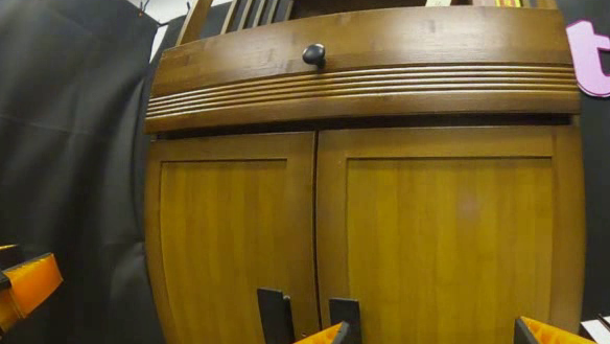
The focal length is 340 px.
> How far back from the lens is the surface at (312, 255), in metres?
0.378m.
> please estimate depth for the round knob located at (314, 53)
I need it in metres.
Its depth is about 0.368m.
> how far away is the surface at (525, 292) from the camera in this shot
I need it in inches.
Around 10.4in.
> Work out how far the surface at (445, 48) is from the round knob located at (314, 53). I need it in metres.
About 0.149m.
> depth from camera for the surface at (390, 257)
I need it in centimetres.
Close to 33.5cm.
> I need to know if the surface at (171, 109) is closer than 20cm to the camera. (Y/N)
N
